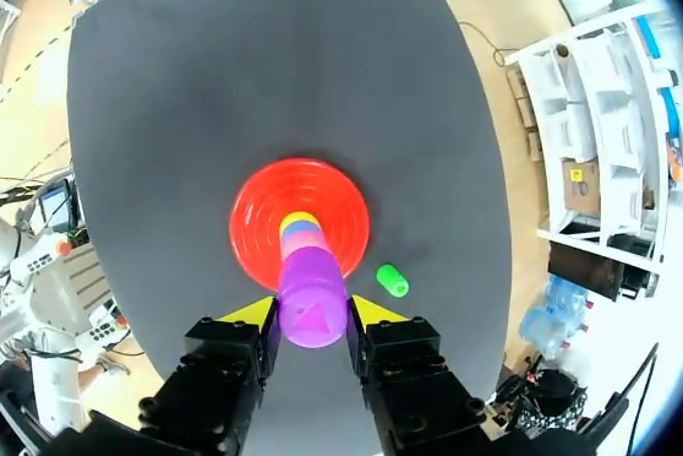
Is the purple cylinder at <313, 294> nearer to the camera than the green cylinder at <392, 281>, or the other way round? the purple cylinder
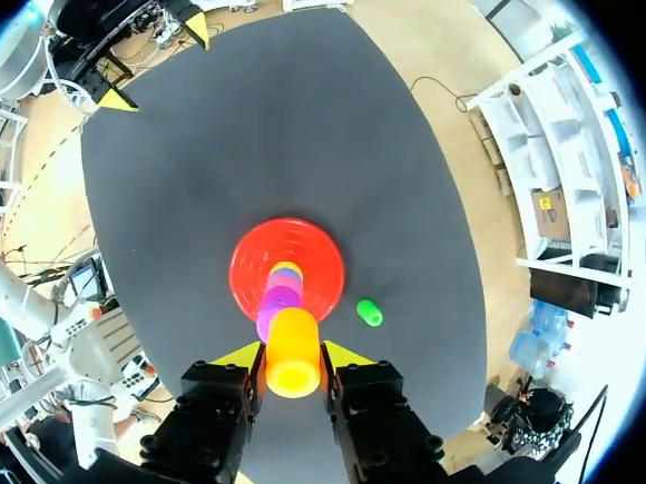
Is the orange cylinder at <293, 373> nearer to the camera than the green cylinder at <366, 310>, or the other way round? the orange cylinder
